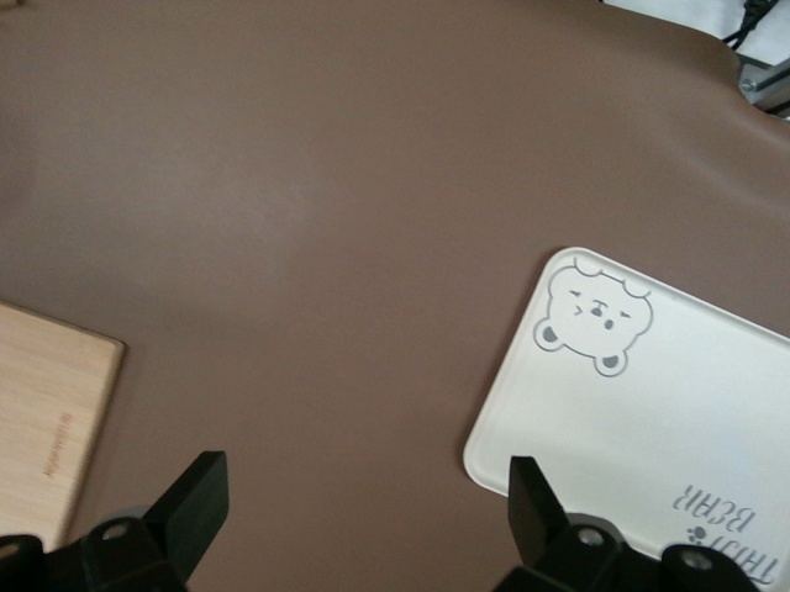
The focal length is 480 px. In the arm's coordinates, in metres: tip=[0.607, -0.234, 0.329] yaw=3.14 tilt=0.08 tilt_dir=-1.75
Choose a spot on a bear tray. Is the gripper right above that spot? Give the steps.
Bear tray: pixel (642, 395)
Where the gripper would land: (385, 359)
Offset right in the picture ≈ 0.269 m
Offset up in the picture ≈ -0.045 m
Picture right, in the arm's axes = (cos(yaw), sin(yaw)) = (cos(3.14), sin(3.14)) = (-1.000, 0.002)
Picture up, in the arm's axes = (-sin(yaw), cos(yaw)) = (-0.002, -1.000)
Move = offset right · picture right + offset up · picture up = 0.269 · (-1.000, 0.002) + (-0.045) · (-0.002, -1.000) = (-0.269, 0.046) m
Target = tip + move = (0.607, -0.234) + (-0.269, 0.046) = (0.338, -0.188) m
Distance to move = √((-0.269)² + 0.046²) = 0.273 m
Lined up (within 0.02 m)? 0.273 ≥ 0.02, so no
